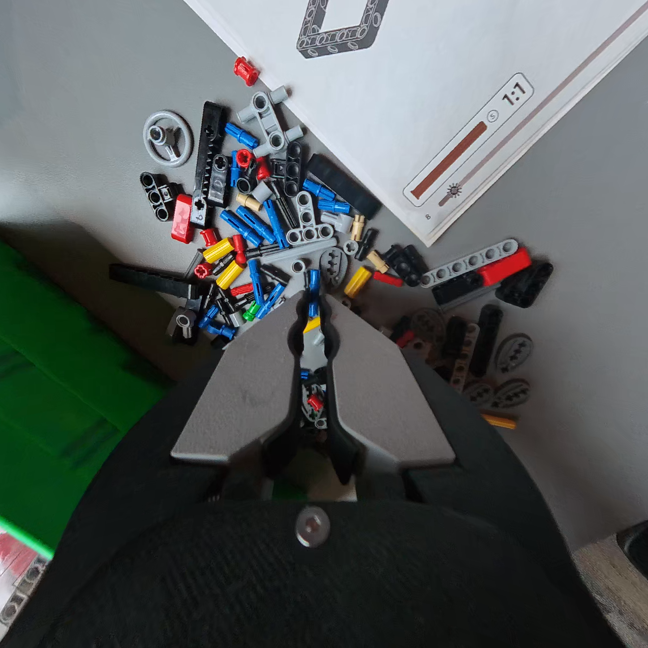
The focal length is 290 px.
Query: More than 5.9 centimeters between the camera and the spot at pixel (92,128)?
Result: Yes
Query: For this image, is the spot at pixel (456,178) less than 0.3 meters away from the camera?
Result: Yes
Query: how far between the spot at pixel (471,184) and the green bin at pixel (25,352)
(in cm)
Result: A straight line from the spot at pixel (471,184) to the green bin at pixel (25,352) would be 21.6 centimeters long.
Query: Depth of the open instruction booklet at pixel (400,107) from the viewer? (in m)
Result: Looking through the camera, the open instruction booklet at pixel (400,107) is about 0.129 meters away.
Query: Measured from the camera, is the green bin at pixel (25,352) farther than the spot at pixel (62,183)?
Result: No
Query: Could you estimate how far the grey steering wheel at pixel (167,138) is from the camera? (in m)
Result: In camera coordinates, the grey steering wheel at pixel (167,138) has a depth of 0.132 meters.
